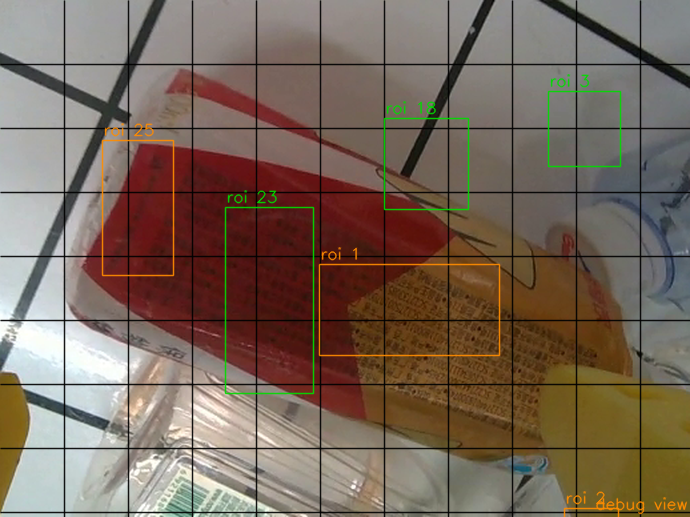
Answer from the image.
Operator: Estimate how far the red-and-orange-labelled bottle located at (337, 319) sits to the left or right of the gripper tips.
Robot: 12 millimeters right.
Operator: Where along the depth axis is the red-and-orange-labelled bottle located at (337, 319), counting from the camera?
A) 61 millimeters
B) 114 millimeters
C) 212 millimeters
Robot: B
